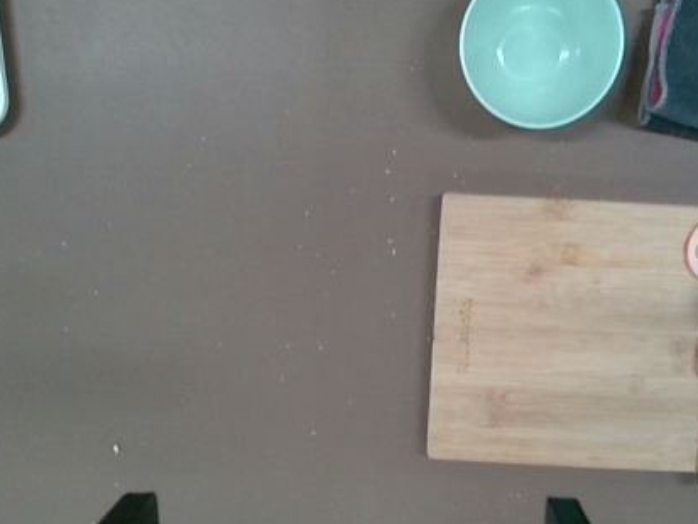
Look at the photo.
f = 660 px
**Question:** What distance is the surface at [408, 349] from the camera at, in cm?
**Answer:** ~57.8 centimetres

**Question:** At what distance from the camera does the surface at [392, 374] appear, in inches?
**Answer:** ~23.0 inches

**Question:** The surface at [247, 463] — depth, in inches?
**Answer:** ~24.3 inches

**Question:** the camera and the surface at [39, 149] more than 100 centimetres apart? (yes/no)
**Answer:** no

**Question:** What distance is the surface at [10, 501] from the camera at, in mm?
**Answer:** ~649 millimetres

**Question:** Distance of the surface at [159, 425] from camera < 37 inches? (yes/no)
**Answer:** yes

